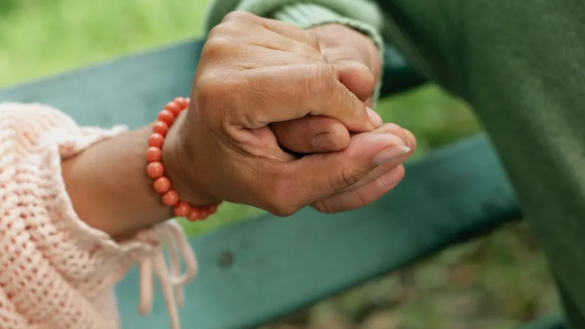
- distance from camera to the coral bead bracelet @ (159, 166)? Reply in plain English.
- The range from the camera to the coral bead bracelet @ (159, 166) is 50.8 centimeters.
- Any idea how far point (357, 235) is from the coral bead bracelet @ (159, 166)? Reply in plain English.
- The direct distance between point (357, 235) and the coral bead bracelet @ (159, 166) works out to 22.2 centimeters.
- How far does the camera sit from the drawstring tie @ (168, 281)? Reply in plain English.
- The depth of the drawstring tie @ (168, 281) is 57.7 centimeters.
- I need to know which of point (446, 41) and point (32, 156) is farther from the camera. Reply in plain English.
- As for point (446, 41) and point (32, 156), the farther away is point (446, 41).
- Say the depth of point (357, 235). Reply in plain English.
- The scene depth at point (357, 235) is 70.0 centimeters.
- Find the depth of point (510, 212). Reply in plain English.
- Point (510, 212) has a depth from the camera of 75.7 centimeters.
